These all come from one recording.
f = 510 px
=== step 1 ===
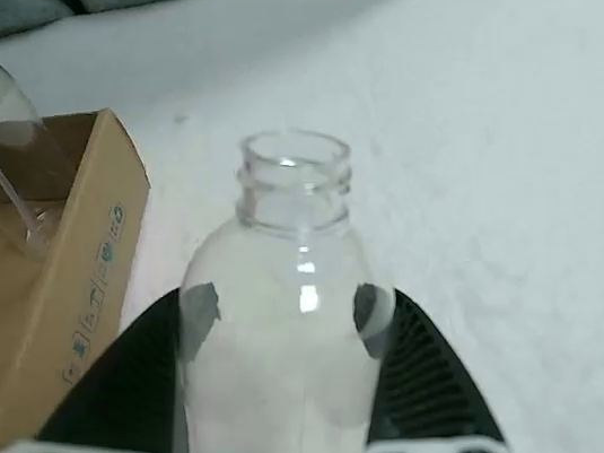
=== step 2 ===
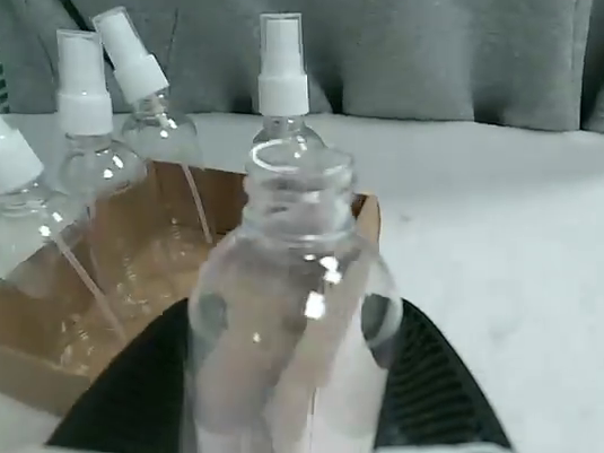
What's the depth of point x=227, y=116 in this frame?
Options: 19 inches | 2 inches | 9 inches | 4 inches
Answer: 19 inches
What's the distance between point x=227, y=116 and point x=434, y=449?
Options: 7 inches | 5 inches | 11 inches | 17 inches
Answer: 17 inches
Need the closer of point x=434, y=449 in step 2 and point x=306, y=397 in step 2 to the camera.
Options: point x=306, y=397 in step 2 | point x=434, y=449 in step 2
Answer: point x=434, y=449 in step 2
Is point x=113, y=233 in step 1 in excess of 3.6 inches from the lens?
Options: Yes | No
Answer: Yes
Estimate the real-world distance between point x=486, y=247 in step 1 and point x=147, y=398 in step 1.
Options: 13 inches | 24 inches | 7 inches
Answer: 7 inches
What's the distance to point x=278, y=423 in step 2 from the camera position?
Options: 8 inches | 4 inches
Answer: 4 inches
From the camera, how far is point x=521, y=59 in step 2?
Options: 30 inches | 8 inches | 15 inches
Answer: 15 inches
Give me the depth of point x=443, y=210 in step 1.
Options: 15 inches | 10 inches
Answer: 10 inches
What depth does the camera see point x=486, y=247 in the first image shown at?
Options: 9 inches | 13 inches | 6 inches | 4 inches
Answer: 9 inches
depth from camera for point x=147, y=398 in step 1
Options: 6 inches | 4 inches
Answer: 4 inches
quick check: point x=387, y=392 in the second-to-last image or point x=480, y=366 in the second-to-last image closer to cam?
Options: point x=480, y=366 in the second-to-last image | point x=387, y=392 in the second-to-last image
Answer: point x=387, y=392 in the second-to-last image
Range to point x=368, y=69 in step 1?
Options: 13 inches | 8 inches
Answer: 13 inches
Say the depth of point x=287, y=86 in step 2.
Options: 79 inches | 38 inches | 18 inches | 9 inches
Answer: 9 inches
